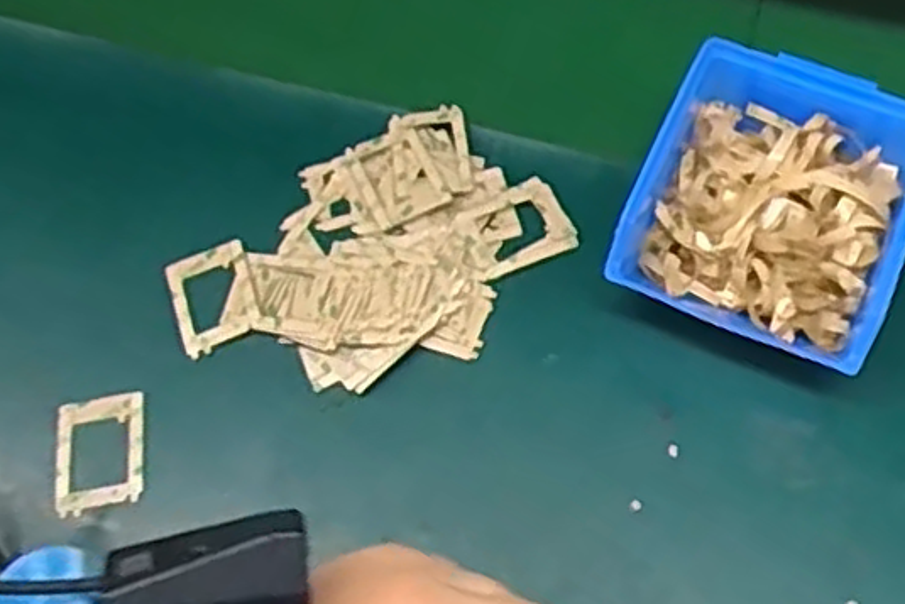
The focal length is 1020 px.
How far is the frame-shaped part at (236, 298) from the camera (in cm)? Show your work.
Edge pixels: (202, 251), (225, 342)
True size ~ 4.8 cm
Apparent size = sqrt((225 - 202)**2 + (342 - 251)**2) = 94 px
Depth = focal length * true size / apparent size = 1020 * 4.8 / 94 = 52.1 cm
